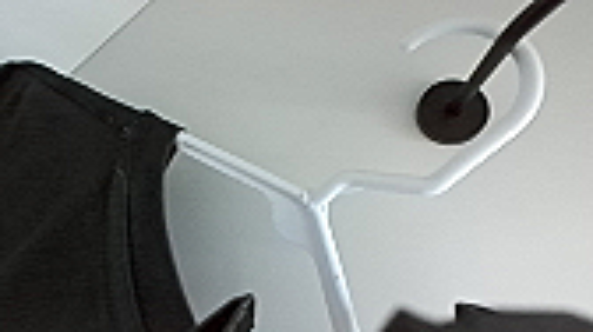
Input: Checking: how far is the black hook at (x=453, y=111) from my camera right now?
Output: 22.7 cm.
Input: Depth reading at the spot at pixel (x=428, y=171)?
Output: 23.3 cm.
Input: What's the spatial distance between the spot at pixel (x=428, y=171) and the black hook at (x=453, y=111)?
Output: 4.6 cm.
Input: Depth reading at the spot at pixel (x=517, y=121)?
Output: 22.1 cm.
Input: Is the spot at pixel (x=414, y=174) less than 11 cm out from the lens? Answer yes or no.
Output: No.
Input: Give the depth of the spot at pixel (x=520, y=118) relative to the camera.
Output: 22.1 cm.
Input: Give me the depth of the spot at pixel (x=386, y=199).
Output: 24.1 cm.
